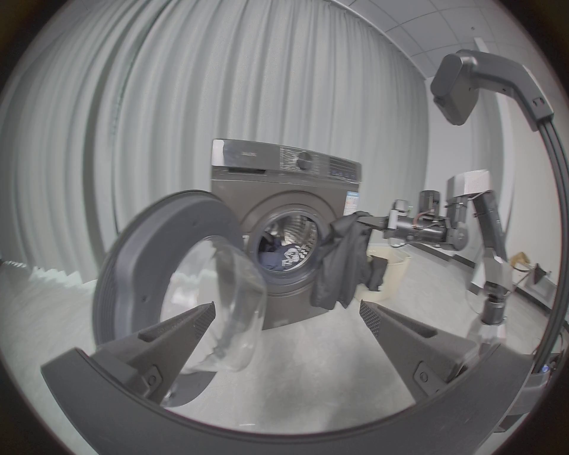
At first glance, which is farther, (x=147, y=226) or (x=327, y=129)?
(x=327, y=129)

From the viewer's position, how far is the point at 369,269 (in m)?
0.823

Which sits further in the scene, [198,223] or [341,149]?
[341,149]

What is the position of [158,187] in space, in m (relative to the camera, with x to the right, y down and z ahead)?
(-0.798, -0.250, 0.788)

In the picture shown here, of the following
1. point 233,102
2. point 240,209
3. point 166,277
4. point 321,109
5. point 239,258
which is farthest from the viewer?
point 321,109

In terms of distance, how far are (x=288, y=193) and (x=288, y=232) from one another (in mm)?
401

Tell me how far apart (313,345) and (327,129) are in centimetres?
143.6

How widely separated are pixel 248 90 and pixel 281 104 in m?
0.245

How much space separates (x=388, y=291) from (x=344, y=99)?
1599 millimetres

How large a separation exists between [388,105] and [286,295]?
208.6cm

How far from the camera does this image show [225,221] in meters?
0.333

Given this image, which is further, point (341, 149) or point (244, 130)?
point (341, 149)

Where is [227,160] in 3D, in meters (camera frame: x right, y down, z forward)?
(-0.171, -0.195, 0.420)

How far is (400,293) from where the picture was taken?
1.035m

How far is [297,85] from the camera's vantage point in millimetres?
904

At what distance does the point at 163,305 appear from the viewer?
16.0 centimetres

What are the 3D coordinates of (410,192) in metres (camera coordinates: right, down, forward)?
(1.738, -0.476, 1.727)

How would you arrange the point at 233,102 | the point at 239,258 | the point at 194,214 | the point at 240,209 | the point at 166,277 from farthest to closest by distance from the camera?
the point at 233,102
the point at 240,209
the point at 239,258
the point at 194,214
the point at 166,277

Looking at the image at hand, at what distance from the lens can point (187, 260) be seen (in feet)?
0.687

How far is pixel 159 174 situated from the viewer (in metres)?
0.773

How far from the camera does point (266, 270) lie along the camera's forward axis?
2.217 feet

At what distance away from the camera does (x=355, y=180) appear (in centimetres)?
60.6

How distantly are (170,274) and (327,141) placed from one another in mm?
1277
